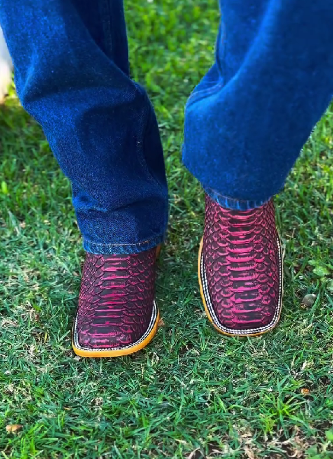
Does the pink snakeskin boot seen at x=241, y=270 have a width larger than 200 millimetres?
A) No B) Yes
A
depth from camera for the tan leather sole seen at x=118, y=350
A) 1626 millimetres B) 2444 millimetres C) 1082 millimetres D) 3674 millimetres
C
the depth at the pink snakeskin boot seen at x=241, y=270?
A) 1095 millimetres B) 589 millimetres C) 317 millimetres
A
